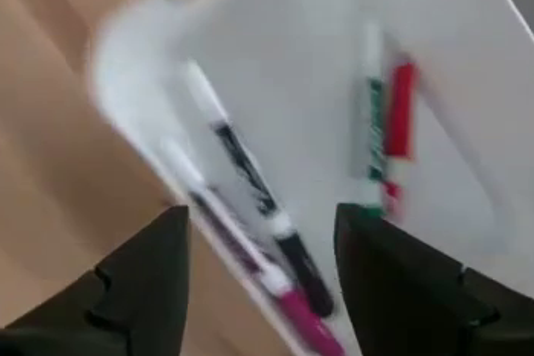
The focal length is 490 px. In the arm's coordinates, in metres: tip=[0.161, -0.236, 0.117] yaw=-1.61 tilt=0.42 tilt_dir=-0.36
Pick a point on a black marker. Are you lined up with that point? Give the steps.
Black marker: pixel (235, 162)
Spot straight below the gripper: (205, 188)
Offset right in the picture ~ 0.015 m
Offset up in the picture ~ 0.013 m
Picture right, in the arm's axes = (cos(yaw), sin(yaw)) = (cos(-1.61), sin(-1.61)) = (-0.039, -0.999)
Picture up, in the arm's axes = (-sin(yaw), cos(yaw)) = (0.999, -0.039)
Move = offset right * picture right + offset up * picture up = 0.015 * (-0.039, -0.999) + 0.013 * (0.999, -0.039) = (0.012, -0.015) m
Goal = tip + move = (0.161, -0.236) + (0.012, -0.015) = (0.173, -0.251) m
Length of the move = sqrt(0.012**2 + (-0.015)**2) = 0.019 m
Lined up (within 0.02 m)? 0.019 < 0.02, so yes
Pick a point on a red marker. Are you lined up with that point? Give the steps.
Red marker: pixel (400, 115)
Spot straight below the gripper: (205, 188)
Offset right in the picture ~ 0.092 m
Offset up in the picture ~ 0.035 m
Picture right, in the arm's axes = (cos(yaw), sin(yaw)) = (cos(-1.61), sin(-1.61)) = (-0.039, -0.999)
Picture up, in the arm's axes = (-sin(yaw), cos(yaw)) = (0.999, -0.039)
Move = offset right * picture right + offset up * picture up = 0.092 * (-0.039, -0.999) + 0.035 * (0.999, -0.039) = (0.031, -0.093) m
Goal = tip + move = (0.161, -0.236) + (0.031, -0.093) = (0.192, -0.329) m
Length of the move = sqrt(0.031**2 + (-0.093)**2) = 0.098 m
Lined up (within 0.02 m)? 0.098 >= 0.02, so no
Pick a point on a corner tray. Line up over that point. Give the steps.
Corner tray: pixel (517, 78)
Spot straight below the gripper: (205, 188)
Offset right in the picture ~ 0.115 m
Offset up in the picture ~ 0.046 m
Picture right, in the arm's axes = (cos(yaw), sin(yaw)) = (cos(-1.61), sin(-1.61)) = (-0.039, -0.999)
Picture up, in the arm's axes = (-sin(yaw), cos(yaw)) = (0.999, -0.039)
Move = offset right * picture right + offset up * picture up = 0.115 * (-0.039, -0.999) + 0.046 * (0.999, -0.039) = (0.041, -0.117) m
Goal = tip + move = (0.161, -0.236) + (0.041, -0.117) = (0.202, -0.353) m
Length of the move = sqrt(0.041**2 + (-0.117)**2) = 0.124 m
Lined up before moving (within 0.02 m)? 0.124 >= 0.02, so no
